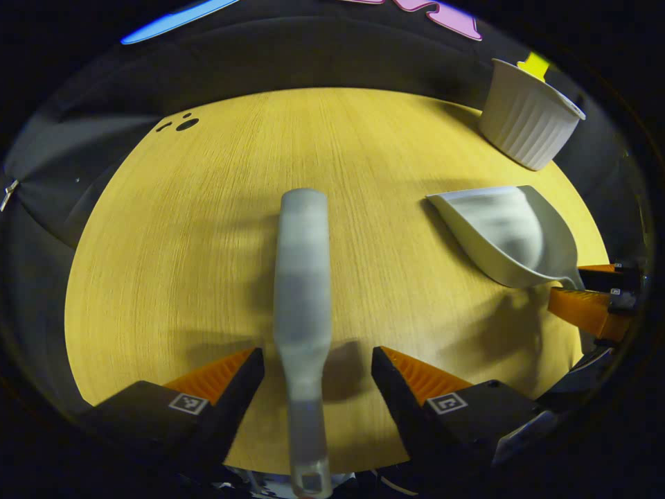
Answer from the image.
which farther the wooden desktop at x=182, y=263 or the grey small broom at x=303, y=277: wooden desktop
nearest to cam (the point at x=175, y=329|the point at x=185, y=277): point at x=175, y=329
depth to the point at x=471, y=249 (centimetres): 20.5
spatial distance the grey small broom at x=303, y=277 to the wooden desktop at x=182, y=263 (centimetres): 14.5
Euclidean distance the point at x=471, y=249 to the point at x=251, y=336 (centimetres): 23.6
real distance the point at x=442, y=390 to the point at x=175, y=329 (centimetres): 22.0
Distance (the point at x=402, y=283, the point at x=398, y=281) (centimetres): 0.4
